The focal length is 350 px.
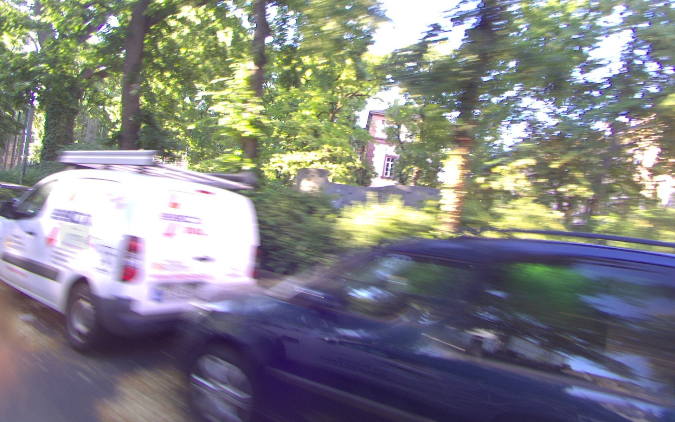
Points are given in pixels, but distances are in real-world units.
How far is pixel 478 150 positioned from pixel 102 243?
20.0 ft

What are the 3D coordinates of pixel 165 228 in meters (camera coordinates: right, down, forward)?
(-1.71, 0.07, 3.41)

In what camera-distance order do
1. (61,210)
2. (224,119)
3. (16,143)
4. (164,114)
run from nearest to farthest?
(61,210) → (224,119) → (164,114) → (16,143)

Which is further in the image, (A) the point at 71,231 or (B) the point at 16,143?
(B) the point at 16,143

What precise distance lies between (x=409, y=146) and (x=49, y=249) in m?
6.48

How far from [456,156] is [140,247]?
5515mm

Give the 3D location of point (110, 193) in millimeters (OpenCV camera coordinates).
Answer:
(-2327, -262, 3528)

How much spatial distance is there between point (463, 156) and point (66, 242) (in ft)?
20.3

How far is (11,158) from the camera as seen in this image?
91.2 feet

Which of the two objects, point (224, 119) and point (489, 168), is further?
point (489, 168)

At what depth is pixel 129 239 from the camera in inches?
124

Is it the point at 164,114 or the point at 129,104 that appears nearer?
the point at 129,104

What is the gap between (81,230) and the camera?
11.7 feet

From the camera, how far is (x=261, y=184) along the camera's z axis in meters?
8.54

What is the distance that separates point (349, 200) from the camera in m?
17.6

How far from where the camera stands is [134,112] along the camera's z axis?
37.2 ft

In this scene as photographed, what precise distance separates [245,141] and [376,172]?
1243 inches

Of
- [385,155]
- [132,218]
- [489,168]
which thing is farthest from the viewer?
[385,155]

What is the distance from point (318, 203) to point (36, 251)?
5.00m

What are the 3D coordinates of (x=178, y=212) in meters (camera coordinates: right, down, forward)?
(-1.64, -0.08, 3.54)

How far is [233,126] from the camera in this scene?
8307mm

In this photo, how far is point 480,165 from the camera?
1342cm

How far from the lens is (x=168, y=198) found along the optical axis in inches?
139
